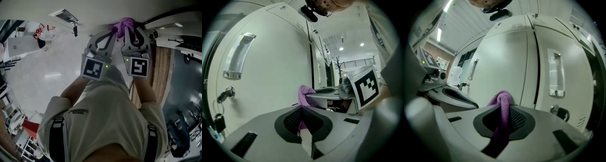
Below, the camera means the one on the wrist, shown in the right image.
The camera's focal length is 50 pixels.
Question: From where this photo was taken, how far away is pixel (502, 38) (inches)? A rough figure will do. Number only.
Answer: 7

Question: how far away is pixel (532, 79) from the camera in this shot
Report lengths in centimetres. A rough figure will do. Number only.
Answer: 10

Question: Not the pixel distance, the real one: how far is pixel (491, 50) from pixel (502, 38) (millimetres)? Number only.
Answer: 78

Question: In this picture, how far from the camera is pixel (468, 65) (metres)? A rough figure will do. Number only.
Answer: 1.69

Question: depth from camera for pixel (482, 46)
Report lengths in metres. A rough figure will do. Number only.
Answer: 0.23

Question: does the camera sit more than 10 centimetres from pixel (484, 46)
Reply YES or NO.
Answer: YES

